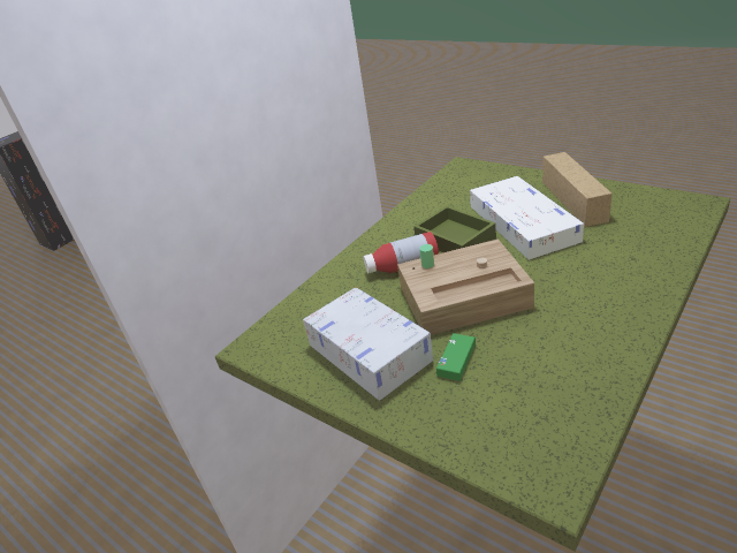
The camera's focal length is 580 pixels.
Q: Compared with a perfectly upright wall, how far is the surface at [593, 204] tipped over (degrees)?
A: Roughly 0°.
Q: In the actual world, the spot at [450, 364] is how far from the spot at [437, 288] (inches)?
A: Roughly 5.3 in.
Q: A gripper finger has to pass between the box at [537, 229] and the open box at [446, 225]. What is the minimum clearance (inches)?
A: Roughly 0.5 in.
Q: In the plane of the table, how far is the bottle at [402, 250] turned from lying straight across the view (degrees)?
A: Roughly 15°.
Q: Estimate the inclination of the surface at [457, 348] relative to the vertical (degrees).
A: Roughly 90°.
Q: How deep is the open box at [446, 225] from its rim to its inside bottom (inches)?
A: Roughly 1.0 in.
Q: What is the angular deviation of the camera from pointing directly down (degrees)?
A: Roughly 55°.
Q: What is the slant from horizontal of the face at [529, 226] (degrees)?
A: Roughly 0°.
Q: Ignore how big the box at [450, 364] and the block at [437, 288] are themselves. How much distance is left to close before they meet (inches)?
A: Roughly 1.0 in.
